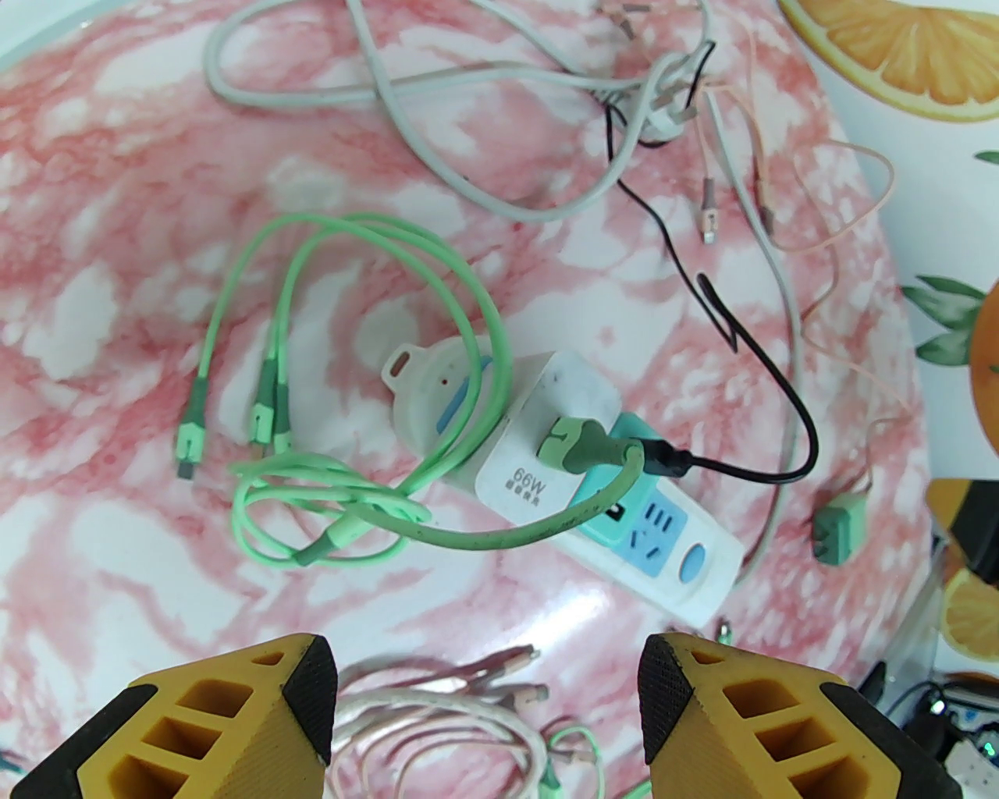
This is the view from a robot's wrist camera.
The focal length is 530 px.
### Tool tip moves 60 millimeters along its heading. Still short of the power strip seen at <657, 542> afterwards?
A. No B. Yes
B. Yes

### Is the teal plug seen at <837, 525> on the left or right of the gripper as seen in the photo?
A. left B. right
B. right

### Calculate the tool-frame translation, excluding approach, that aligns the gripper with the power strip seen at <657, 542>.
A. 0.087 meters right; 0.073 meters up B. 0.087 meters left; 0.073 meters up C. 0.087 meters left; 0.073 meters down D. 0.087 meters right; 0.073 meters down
D. 0.087 meters right; 0.073 meters down

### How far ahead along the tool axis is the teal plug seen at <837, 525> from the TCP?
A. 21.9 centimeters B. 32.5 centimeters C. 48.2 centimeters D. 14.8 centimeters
D. 14.8 centimeters

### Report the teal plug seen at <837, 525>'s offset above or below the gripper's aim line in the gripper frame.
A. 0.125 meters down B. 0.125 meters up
A. 0.125 meters down

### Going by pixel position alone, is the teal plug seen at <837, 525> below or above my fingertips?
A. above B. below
A. above

